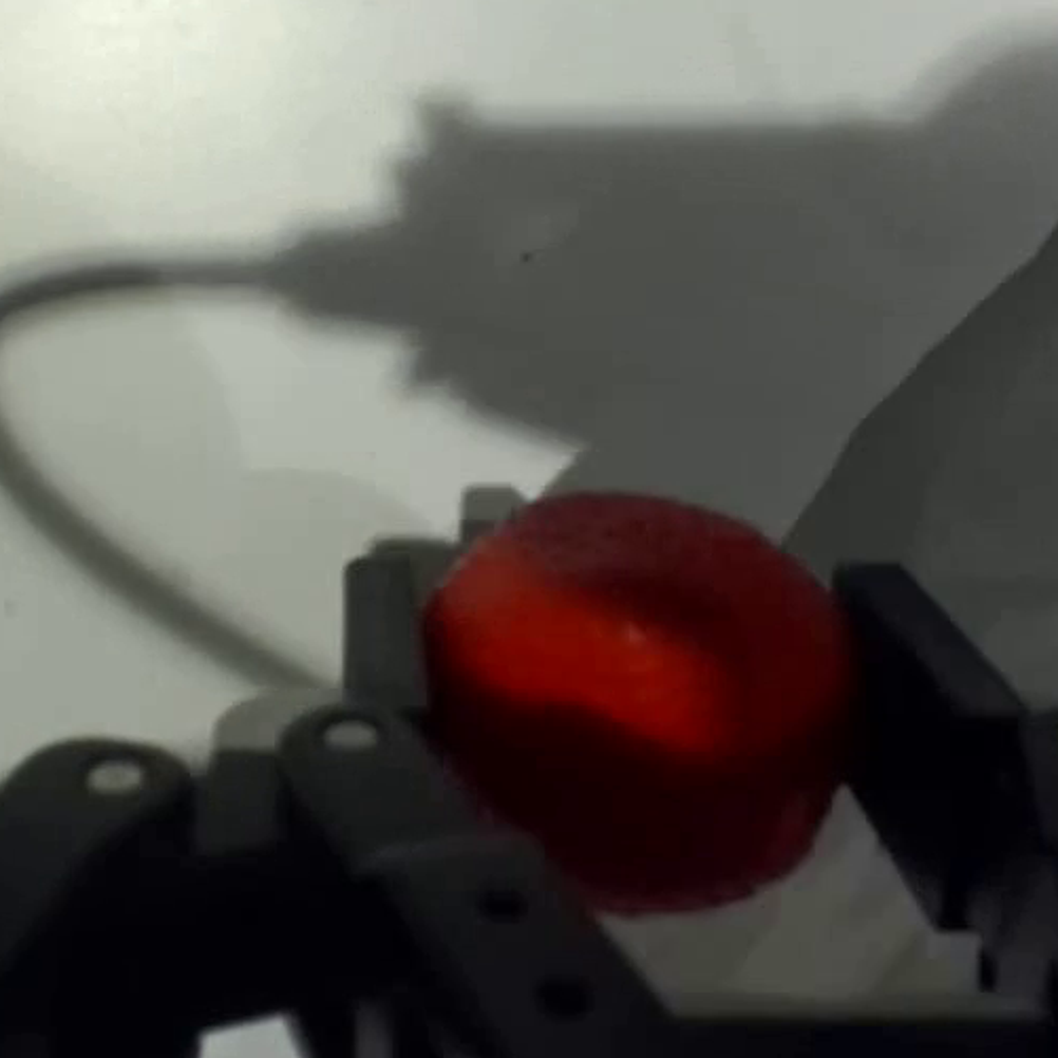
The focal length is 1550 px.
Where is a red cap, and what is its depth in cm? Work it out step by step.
Position in the image: (638, 643)
Opposite edges: (481, 541), (812, 836)
Size in the image = sqrt((812 - 481)^2 + (836 - 541)^2) = 443 px
Physical size: about 4.3 cm
Depth = focal length * physical size / size in the image = 1550 * 4.3 / 443 = 15.0 cm
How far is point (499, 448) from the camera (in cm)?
23.2
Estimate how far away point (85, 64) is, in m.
0.22
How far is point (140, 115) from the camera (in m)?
0.22
